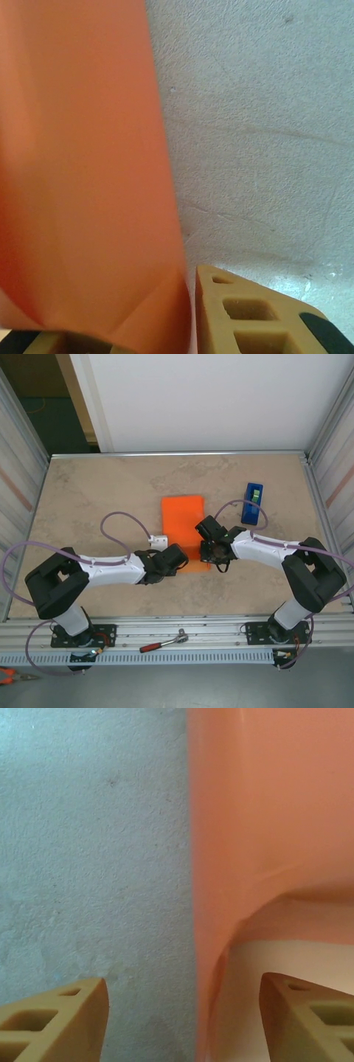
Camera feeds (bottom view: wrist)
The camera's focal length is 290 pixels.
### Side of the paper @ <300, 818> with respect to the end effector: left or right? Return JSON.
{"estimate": "right"}

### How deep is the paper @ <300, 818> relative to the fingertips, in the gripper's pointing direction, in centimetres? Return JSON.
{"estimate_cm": 5}

